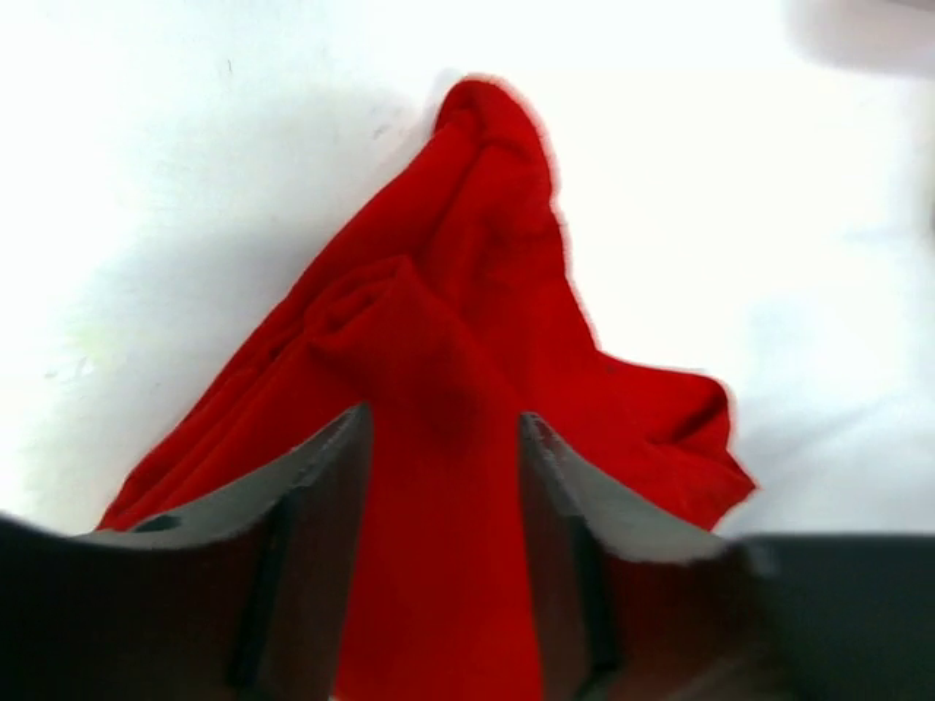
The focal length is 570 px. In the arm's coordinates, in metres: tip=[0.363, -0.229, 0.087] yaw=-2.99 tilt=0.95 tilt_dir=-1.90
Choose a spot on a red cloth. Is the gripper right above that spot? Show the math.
Red cloth: pixel (436, 314)
Going straight down, the gripper lands at: (378, 400)
Offset right in the image: about 0.018 m
Offset up in the image: about 0.028 m
Image right, in the arm's axes = (cos(yaw), sin(yaw)) = (cos(-2.99), sin(-2.99)) = (-0.989, -0.151)
Image up, in the arm's axes = (-sin(yaw), cos(yaw)) = (0.151, -0.989)
Move = offset right * image right + offset up * image up = 0.018 * (-0.989, -0.151) + 0.028 * (0.151, -0.989) = (-0.014, -0.030) m
Target = tip + move = (0.363, -0.229) + (-0.014, -0.030) = (0.349, -0.259) m
Length of the move = sqrt((-0.014)^2 + (-0.030)^2) = 0.033 m
Lined up (within 0.02 m)? 0.033 >= 0.02, so no
